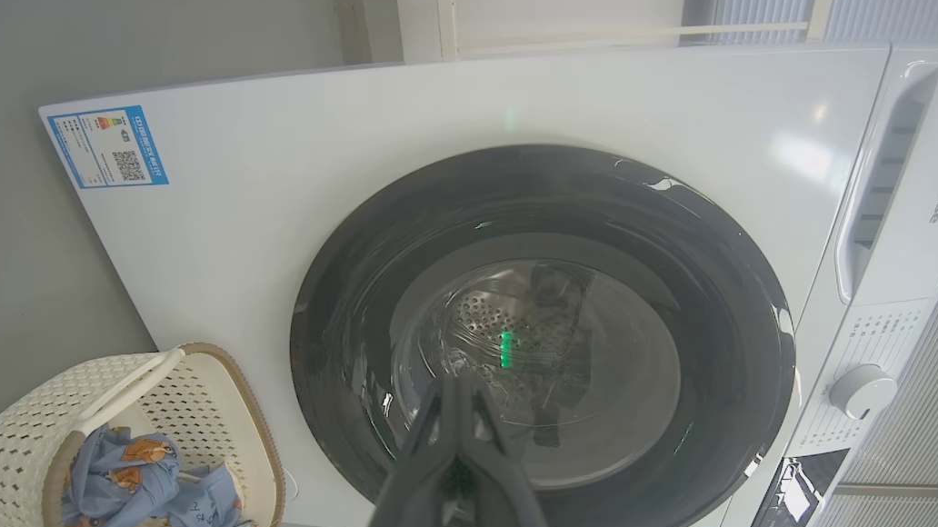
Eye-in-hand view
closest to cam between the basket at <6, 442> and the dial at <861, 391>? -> basket
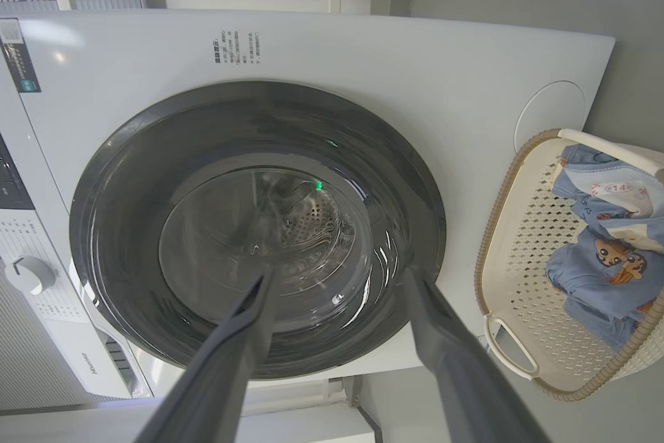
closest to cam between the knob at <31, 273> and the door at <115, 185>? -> door
